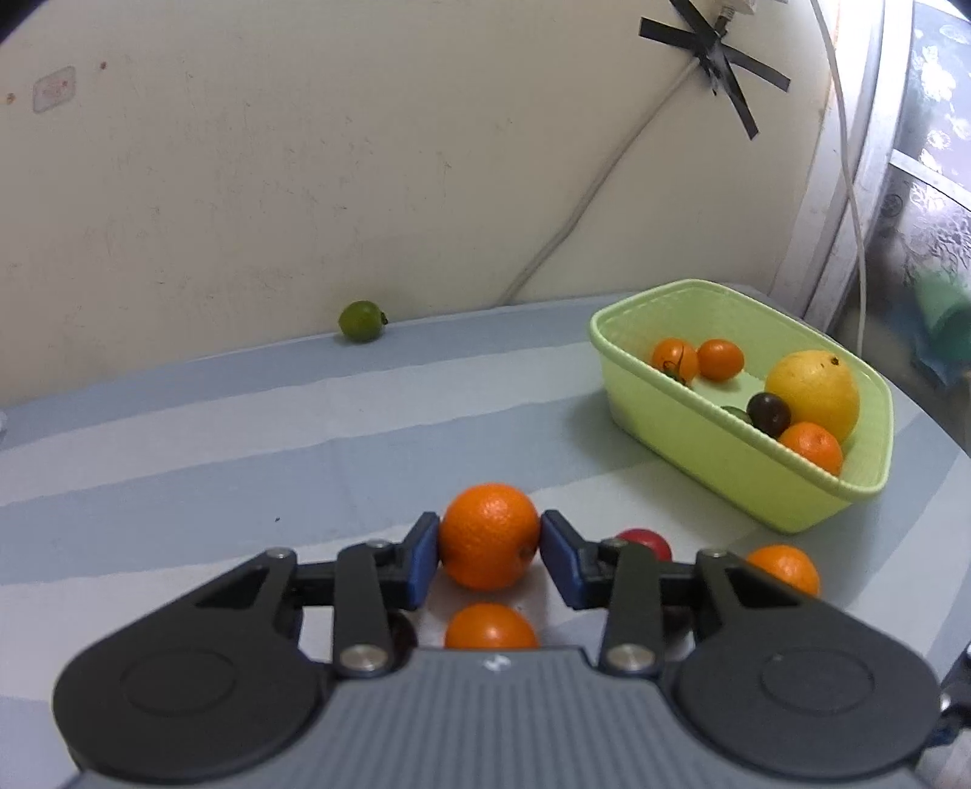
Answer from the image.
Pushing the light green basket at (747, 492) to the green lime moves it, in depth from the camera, farther
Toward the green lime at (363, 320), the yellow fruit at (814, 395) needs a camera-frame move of 26.6 cm left, 5.3 cm up and 8.7 cm forward.
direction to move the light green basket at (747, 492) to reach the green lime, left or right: left
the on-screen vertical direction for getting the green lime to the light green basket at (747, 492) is down
